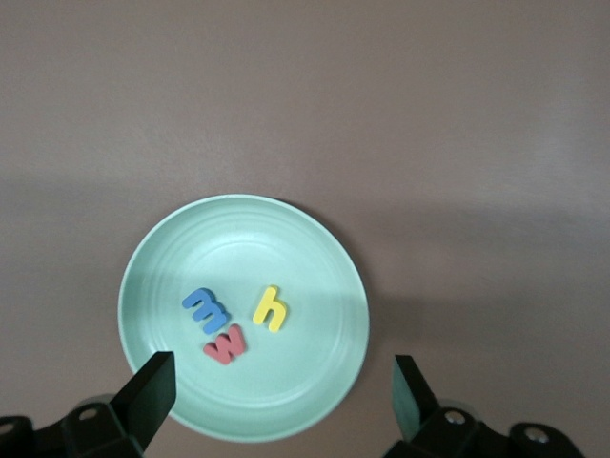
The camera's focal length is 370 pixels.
(1) Does the spot at (476, 272) lie farther from the camera than the spot at (91, 426)?
Solution: yes
(2) What's the spatial distance between the spot at (345, 75) and the spot at (91, 426)?
Solution: 27.4 cm
(3) The spot at (466, 324) and the spot at (141, 203): distance?
Solution: 28.9 cm
(4) At what distance from the camera does the spot at (141, 203) appear?
Solution: 31.1 cm
(5) At what distance from the camera does the spot at (526, 397) appear?
Solution: 30.5 cm
(6) how far away is the spot at (76, 21) from the camera in this shot
Solution: 29.9 cm
(7) depth from camera for the spot at (466, 324)
Solution: 30.3 cm
